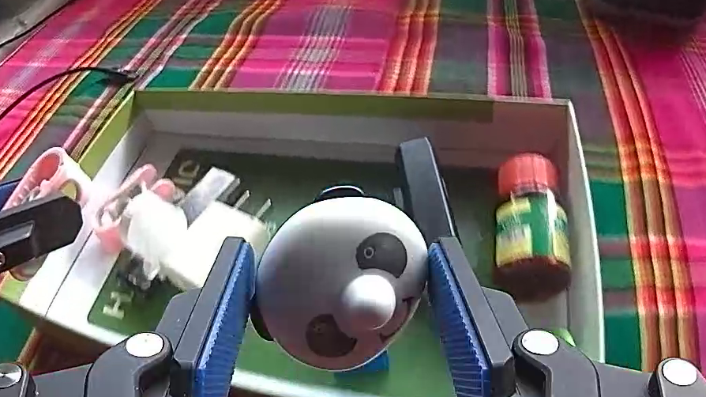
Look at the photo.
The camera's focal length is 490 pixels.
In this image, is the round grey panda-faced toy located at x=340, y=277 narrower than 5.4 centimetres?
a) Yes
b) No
a
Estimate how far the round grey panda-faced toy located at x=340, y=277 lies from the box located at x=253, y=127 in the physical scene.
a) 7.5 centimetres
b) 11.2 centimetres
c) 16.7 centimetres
c
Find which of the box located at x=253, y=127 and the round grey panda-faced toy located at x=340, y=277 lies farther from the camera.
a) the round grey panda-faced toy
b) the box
b
